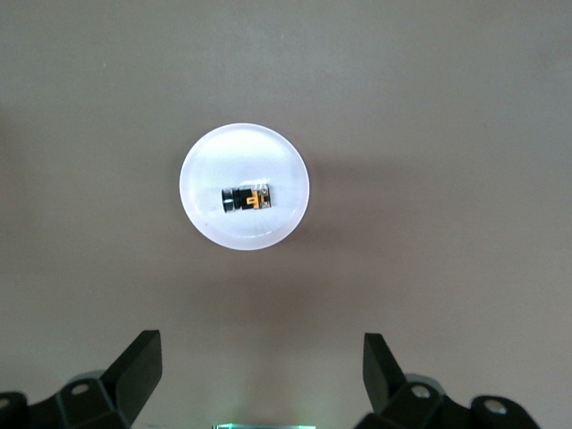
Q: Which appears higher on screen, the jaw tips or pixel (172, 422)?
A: the jaw tips
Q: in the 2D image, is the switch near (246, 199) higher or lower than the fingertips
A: higher
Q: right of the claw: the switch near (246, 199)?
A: nope
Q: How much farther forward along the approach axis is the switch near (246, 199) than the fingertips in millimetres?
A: approx. 322 mm
